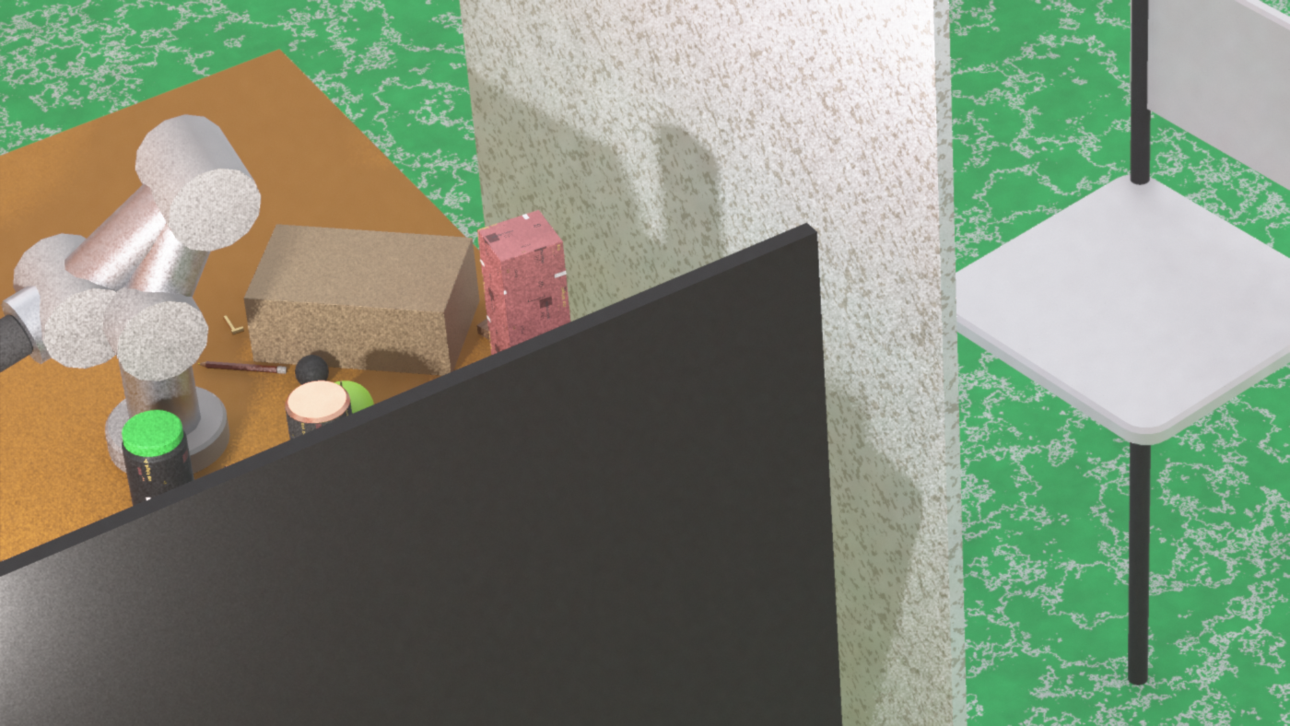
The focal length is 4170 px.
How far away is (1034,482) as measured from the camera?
240.08 inches

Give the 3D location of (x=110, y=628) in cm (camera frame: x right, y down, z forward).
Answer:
(-51.5, 25.6, 401.8)

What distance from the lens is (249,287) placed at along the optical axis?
4904mm

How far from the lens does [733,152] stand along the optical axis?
500.0 centimetres

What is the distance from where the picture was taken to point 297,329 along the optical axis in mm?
4903

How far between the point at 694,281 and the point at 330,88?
2897mm

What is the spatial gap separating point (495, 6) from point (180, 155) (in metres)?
0.972

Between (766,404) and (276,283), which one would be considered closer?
(766,404)

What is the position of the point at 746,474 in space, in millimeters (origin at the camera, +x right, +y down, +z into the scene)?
(107, 118, 4379)

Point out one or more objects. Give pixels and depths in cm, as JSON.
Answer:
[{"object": "ball", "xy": [311, 369], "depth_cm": 487.5}, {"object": "box", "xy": [522, 279], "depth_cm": 478.5}]

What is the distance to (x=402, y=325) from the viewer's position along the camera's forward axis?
486.7 centimetres

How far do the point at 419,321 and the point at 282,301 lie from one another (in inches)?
6.51

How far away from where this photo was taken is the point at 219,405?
4.832 meters

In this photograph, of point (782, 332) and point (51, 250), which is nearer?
point (782, 332)

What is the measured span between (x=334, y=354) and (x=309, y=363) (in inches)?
1.91

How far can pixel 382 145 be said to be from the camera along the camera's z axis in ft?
22.541

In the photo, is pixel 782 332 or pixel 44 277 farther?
pixel 44 277

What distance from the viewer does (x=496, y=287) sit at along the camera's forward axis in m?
4.809
